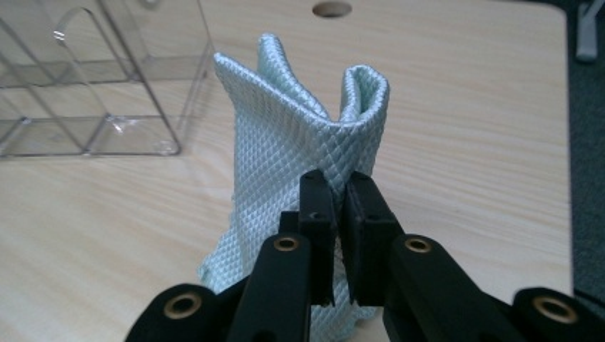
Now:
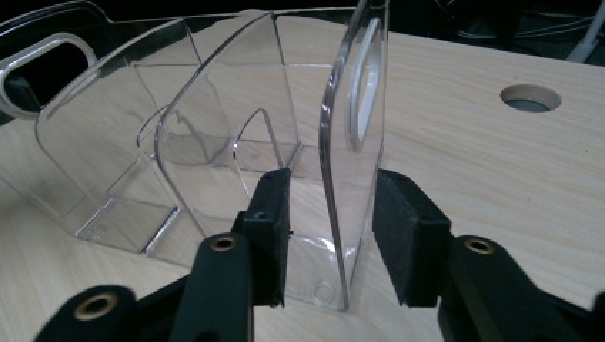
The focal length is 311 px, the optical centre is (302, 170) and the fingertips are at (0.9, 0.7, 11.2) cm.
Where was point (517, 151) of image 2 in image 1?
[316, 44]
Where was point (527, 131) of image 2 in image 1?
[325, 31]
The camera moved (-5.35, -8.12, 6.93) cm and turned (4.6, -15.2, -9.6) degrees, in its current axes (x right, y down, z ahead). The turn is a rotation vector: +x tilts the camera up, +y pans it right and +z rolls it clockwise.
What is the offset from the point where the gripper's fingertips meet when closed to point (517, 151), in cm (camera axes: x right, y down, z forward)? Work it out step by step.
Same point in image 1: (316, 44)
Lens distortion: small
Corrected for the turn = (316, 44) rotated by (-4.6, 15.2, 9.6) degrees = (420, 77)
Shift in x = 420 − 517 = -97 px
Pixels from centre = 420 − 302 = 118 px
Depth = (focal length × move right − pixels from centre × move ahead) ÷ shift = (311 × (-5.35) − 118 × 6.93) ÷ (-97) = (-1663.85 − 817.74) ÷ (-97) = -2481.59 ÷ (-97) = 25.6 cm
Right of the camera ≈ 17.9 cm
Down from the camera ≈ -1.6 cm
Offset = (right, down, depth) − fingertips = (17.9, -1.6, 25.6) − (0.9, 0.7, 11.2) = (17.0, -2.3, 14.4) cm
Between the fingers? no
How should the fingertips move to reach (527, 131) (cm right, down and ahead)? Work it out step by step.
Same point in image 1: (325, 31)
Lens distortion: small
Corrected for the turn = (325, 31) rotated by (-4.6, 15.2, 9.6) degrees = (431, 65)
Shift in x = 431 − 527 = -96 px
Pixels from centre = 431 − 302 = 129 px
Depth = (focal length × move right − pixels from centre × move ahead) ÷ shift = (311 × (-5.35) − 129 × 6.93) ÷ (-96) = (-1663.85 − 893.97) ÷ (-96) = -2557.82 ÷ (-96) = 26.6 cm
Right of the camera ≈ 19.5 cm
Down from the camera ≈ -3.4 cm
Offset = (right, down, depth) − fingertips = (19.5, -3.4, 26.6) − (0.9, 0.7, 11.2) = (18.6, -4.1, 15.4) cm
Between the fingers? no
